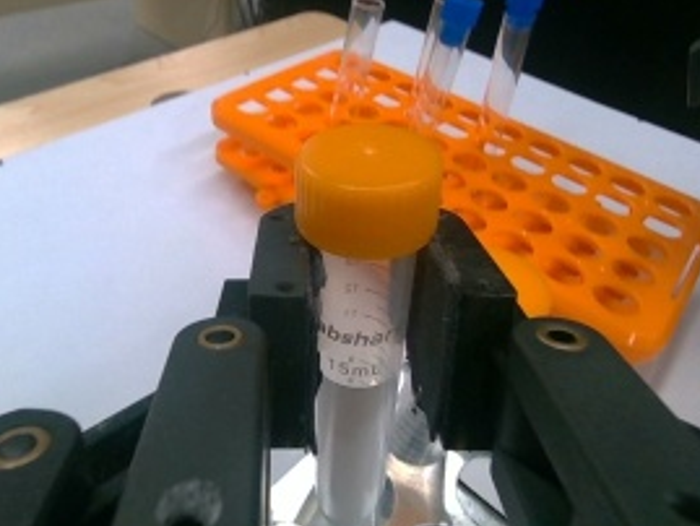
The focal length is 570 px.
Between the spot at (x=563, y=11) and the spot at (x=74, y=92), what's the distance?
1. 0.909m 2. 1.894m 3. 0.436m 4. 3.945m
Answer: 1.
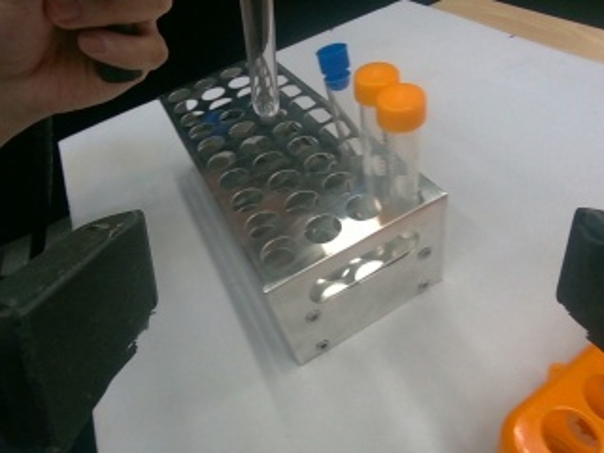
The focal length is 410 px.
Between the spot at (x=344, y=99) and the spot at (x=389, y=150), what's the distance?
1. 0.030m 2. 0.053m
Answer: 2.
